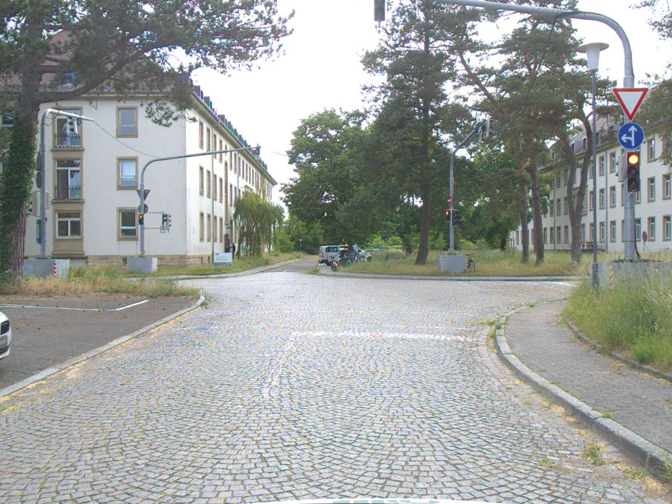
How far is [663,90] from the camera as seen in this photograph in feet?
61.6

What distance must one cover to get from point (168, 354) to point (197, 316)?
601 centimetres

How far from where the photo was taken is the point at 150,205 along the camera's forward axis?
48.6 meters

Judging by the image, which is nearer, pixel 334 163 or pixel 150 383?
pixel 150 383

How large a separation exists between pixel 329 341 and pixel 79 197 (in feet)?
138

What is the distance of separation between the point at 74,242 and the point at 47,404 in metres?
44.4

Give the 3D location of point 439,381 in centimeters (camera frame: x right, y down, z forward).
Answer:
(125, 149, 812)

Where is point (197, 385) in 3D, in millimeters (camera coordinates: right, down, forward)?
(-1594, 1465, 7864)

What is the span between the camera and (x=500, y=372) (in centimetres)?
883

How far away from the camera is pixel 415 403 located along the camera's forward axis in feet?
22.5

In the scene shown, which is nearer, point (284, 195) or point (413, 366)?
point (413, 366)

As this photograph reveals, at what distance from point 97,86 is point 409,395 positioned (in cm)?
1692

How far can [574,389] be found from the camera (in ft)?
23.4

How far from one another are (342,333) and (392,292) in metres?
11.6

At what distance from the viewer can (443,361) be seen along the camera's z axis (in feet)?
31.6

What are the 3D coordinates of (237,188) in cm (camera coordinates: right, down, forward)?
(-1059, -645, 7274)

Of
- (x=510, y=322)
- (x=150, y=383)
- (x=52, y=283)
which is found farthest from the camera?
(x=52, y=283)

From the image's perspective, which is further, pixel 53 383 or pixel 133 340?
pixel 133 340

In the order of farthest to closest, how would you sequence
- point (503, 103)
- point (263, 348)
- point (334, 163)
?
point (334, 163)
point (503, 103)
point (263, 348)

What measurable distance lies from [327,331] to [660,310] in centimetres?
577

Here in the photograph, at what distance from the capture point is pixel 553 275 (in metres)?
35.2

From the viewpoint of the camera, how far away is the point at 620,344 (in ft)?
30.1

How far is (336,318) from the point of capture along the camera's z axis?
14923mm
